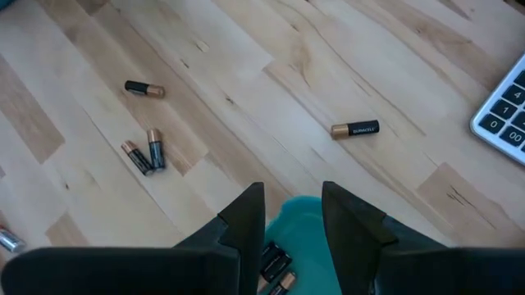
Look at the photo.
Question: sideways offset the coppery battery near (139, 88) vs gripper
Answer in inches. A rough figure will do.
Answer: left 7

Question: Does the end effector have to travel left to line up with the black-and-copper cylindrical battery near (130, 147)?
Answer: Yes.

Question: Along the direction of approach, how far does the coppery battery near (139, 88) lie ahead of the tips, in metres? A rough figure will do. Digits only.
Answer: 0.24

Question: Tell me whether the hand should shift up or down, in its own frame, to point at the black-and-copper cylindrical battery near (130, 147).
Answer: down

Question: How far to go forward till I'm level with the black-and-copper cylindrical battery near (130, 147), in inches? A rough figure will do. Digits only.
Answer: 8

